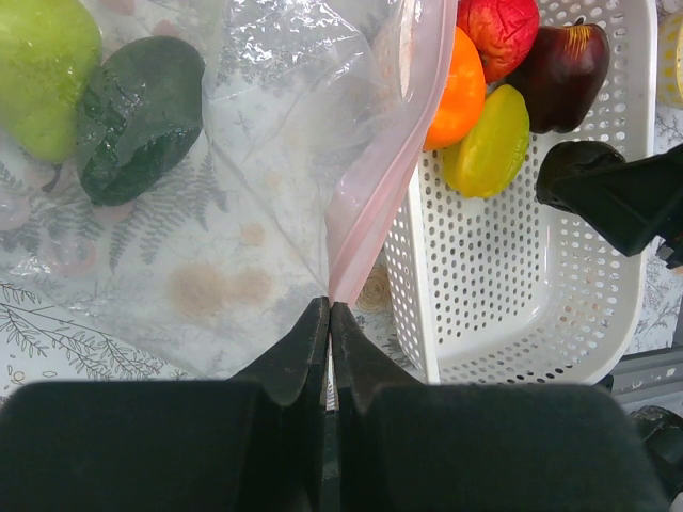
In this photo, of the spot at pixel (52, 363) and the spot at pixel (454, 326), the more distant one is the spot at pixel (454, 326).
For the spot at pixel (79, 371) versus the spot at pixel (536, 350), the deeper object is the spot at pixel (536, 350).
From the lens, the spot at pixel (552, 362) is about 399 mm away.
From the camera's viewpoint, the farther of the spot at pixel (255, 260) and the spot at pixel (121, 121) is the spot at pixel (255, 260).
